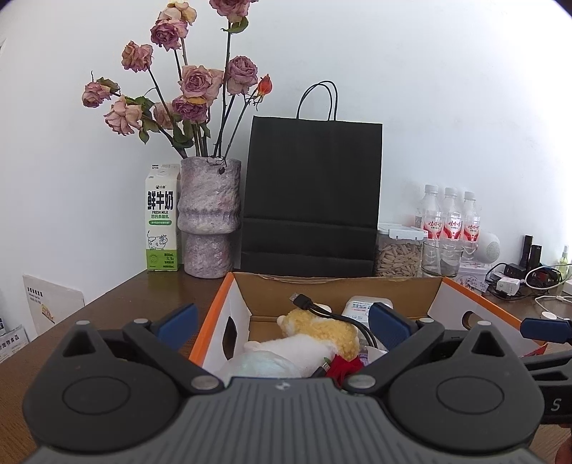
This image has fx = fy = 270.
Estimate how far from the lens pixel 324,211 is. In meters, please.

0.489 m

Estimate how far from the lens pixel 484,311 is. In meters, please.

0.261 m

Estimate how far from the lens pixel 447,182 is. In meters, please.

0.569 m

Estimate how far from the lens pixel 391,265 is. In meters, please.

0.502 m

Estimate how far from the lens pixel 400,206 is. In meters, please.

0.588 m

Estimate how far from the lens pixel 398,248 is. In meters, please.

0.493 m

